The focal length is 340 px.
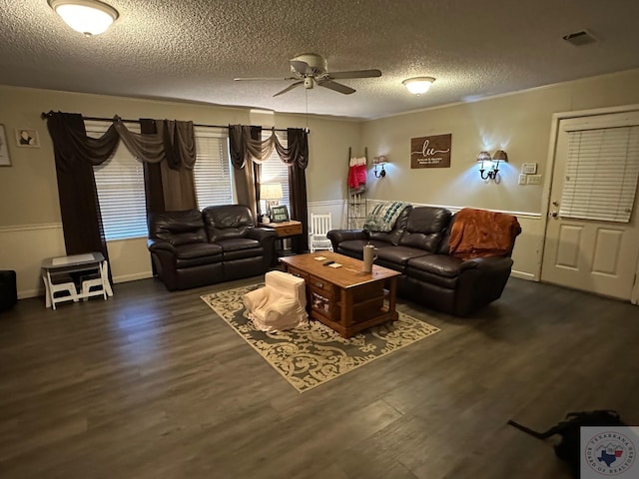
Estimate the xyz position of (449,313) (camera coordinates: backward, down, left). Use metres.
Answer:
(-3.47, 0.76, -1.34)

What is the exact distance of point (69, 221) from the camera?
4.26 metres

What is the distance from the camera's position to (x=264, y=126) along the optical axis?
18.6ft

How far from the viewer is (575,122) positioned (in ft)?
13.0

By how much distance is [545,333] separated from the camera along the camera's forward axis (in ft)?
10.1

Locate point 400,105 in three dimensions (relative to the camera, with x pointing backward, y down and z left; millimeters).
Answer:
(-5316, -2112, -1280)

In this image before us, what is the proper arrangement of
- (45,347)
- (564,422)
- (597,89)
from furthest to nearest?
(597,89)
(45,347)
(564,422)

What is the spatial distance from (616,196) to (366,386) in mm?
3611

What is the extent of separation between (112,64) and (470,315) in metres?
4.19

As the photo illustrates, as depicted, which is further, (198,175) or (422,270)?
(198,175)

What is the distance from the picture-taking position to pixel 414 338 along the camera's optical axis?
3002 millimetres

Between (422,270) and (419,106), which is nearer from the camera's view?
(422,270)

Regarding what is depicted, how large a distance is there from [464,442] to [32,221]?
5031mm

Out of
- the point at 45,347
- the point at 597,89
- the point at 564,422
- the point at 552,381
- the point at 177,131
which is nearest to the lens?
the point at 564,422

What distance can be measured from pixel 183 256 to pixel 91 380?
192cm

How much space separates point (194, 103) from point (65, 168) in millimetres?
1840

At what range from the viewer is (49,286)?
372cm

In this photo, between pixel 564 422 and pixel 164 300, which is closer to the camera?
pixel 564 422

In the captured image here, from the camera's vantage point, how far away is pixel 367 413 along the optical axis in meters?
2.09

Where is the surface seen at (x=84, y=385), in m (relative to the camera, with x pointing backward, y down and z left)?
(-2.39, 1.04, 1.67)

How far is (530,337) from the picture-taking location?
2994 mm

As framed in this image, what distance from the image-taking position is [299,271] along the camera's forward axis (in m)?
3.54

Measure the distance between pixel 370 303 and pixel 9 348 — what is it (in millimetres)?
3165
